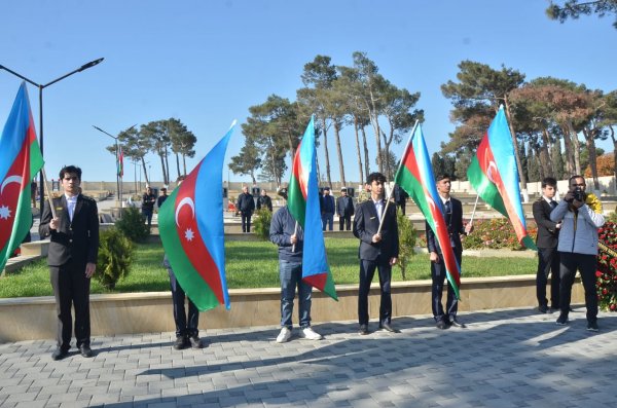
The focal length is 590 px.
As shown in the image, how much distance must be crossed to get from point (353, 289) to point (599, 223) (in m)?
3.06

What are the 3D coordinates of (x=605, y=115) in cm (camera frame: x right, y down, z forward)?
(2676, -798, 5359)

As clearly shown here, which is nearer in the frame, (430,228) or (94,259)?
(94,259)

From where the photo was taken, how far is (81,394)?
194 inches

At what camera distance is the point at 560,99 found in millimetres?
47562

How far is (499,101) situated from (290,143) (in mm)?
28418

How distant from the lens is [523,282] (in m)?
8.52

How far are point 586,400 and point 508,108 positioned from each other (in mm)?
47801

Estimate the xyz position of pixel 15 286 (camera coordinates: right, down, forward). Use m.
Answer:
(-4.41, 1.24, 8.95)

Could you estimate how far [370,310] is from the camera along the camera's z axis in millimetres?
7906

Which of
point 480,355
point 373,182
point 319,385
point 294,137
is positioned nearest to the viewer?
point 319,385

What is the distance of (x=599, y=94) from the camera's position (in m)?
53.0

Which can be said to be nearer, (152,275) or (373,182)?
(373,182)

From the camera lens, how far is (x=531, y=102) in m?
47.9

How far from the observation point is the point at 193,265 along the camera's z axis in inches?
219

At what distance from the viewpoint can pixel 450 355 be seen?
237 inches

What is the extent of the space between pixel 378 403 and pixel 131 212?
13.9 m

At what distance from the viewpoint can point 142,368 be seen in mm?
5680

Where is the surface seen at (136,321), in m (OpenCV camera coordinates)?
(-2.08, 1.42, 7.19)

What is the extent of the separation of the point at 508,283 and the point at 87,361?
5671 millimetres

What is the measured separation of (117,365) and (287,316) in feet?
6.29

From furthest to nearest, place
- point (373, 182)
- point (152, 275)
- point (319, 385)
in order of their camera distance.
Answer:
point (152, 275), point (373, 182), point (319, 385)

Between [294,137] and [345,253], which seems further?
[294,137]
